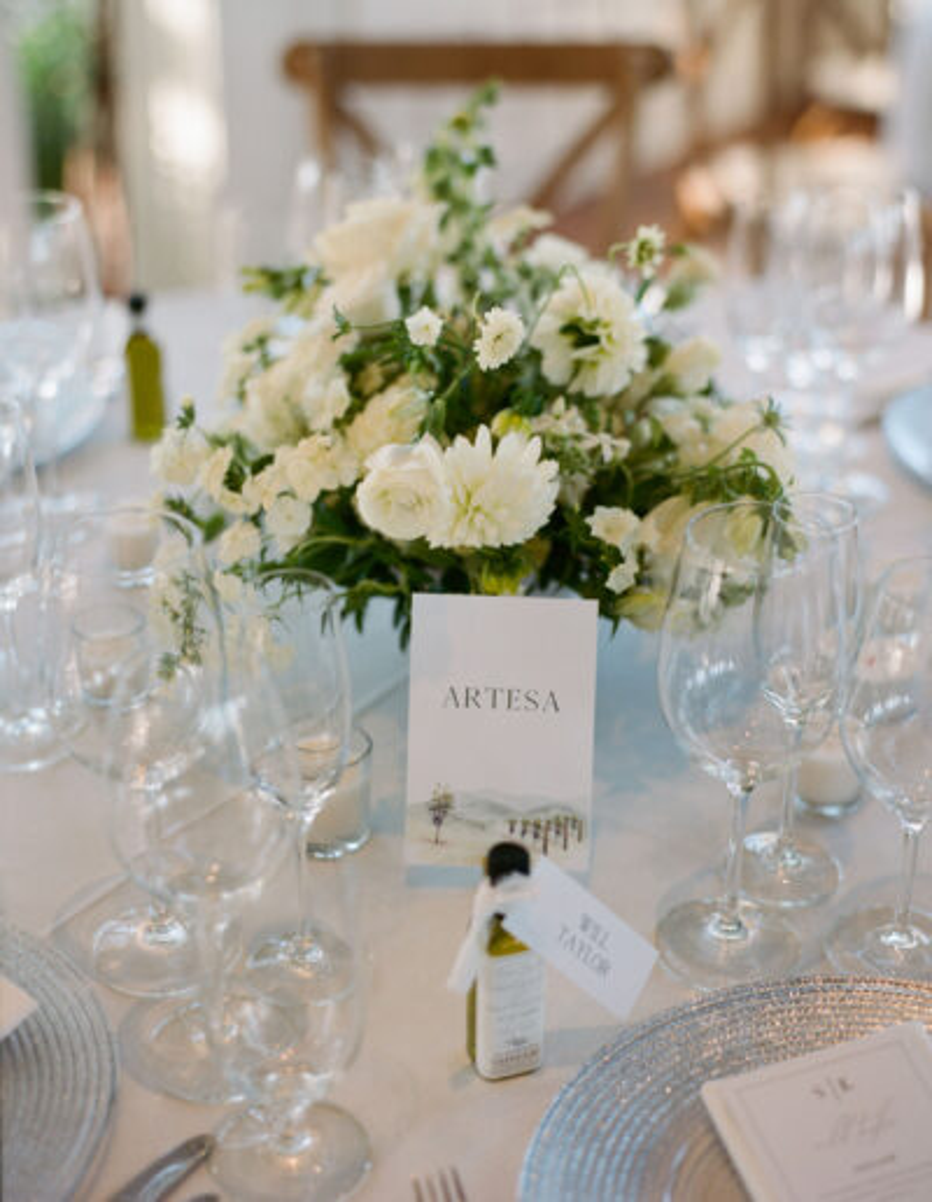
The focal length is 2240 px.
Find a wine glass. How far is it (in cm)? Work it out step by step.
Pixel: (94, 651)
Endpoints: (122, 506), (126, 991)
Size in pixels = sqrt((126 - 122)**2 + (991 - 506)**2) = 485 px
Actual size ~ 24.3 cm
Distance from the camera = focal length * actual size / size in pixels = 2240 * 24.3 / 485 = 112.2 cm
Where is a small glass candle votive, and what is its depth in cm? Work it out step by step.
Pixel: (346, 804)
Endpoints: (329, 858), (366, 734)
Size in pixels = sqrt((366 - 329)**2 + (858 - 734)**2) = 129 px
Actual size ~ 6.7 cm
Distance from the camera = focal length * actual size / size in pixels = 2240 * 6.7 / 129 = 116.3 cm
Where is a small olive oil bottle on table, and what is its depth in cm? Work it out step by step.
Pixel: (506, 988)
Endpoints: (499, 1079), (509, 844)
Size in pixels = sqrt((509 - 499)**2 + (1079 - 844)**2) = 235 px
Actual size ~ 10.5 cm
Distance from the camera = focal length * actual size / size in pixels = 2240 * 10.5 / 235 = 100.1 cm
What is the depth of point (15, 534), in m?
1.260
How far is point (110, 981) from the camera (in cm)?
106.7
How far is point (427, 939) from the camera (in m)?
1.104
